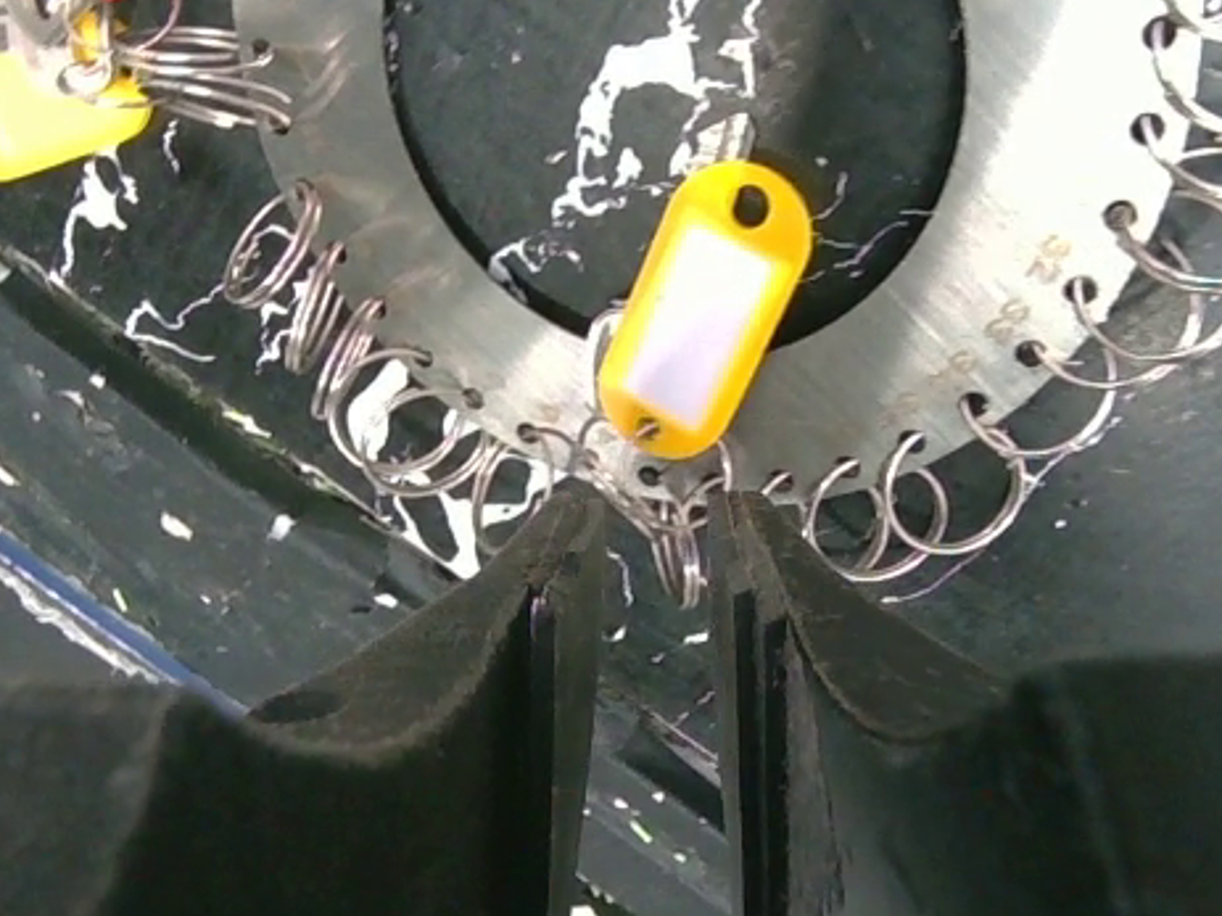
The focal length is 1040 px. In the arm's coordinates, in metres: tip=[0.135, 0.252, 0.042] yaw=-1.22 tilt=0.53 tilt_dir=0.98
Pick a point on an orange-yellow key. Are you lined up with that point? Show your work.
Orange-yellow key: pixel (732, 246)
Where the gripper would land: (659, 437)
Error right in the image ≈ 0.009 m
Error up in the image ≈ 0.032 m
Image right, in the arm's axes = (cos(yaw), sin(yaw)) = (cos(-1.22), sin(-1.22)) = (0.344, -0.939)
Image up, in the arm's axes = (-sin(yaw), cos(yaw)) = (0.939, 0.344)
Move = error right × image right + error up × image up = 0.009 × (0.344, -0.939) + 0.032 × (0.939, 0.344) = (0.033, 0.003) m
Goal = tip + move = (0.135, 0.252) + (0.033, 0.003) = (0.168, 0.255) m
Distance to move = √(0.033² + 0.003²) = 0.033 m
Lined up (within 0.02 m)? 0.033 ≥ 0.02, so no
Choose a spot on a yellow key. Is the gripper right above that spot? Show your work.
Yellow key: pixel (9, 128)
Where the gripper would land: (659, 437)
Error right in the image ≈ -0.123 m
Error up in the image ≈ 0.037 m
Image right, in the arm's axes = (cos(yaw), sin(yaw)) = (cos(-1.22), sin(-1.22)) = (0.344, -0.939)
Image up, in the arm's axes = (-sin(yaw), cos(yaw)) = (0.939, 0.344)
Move = error right × image right + error up × image up = -0.123 × (0.344, -0.939) + 0.037 × (0.939, 0.344) = (-0.008, 0.128) m
Goal = tip + move = (0.135, 0.252) + (-0.008, 0.128) = (0.127, 0.380) m
Distance to move = √((-0.008)² + 0.128²) = 0.128 m
Lined up (within 0.02 m)? 0.128 ≥ 0.02, so no
